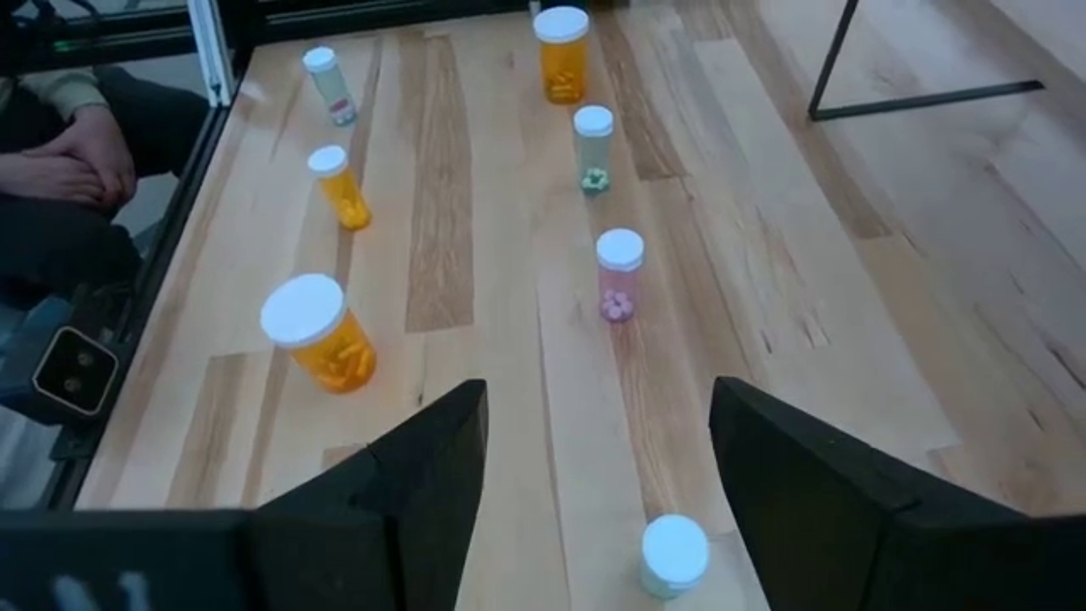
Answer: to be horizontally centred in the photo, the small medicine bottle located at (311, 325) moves right.
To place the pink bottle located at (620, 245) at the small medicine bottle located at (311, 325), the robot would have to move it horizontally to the left in the image.
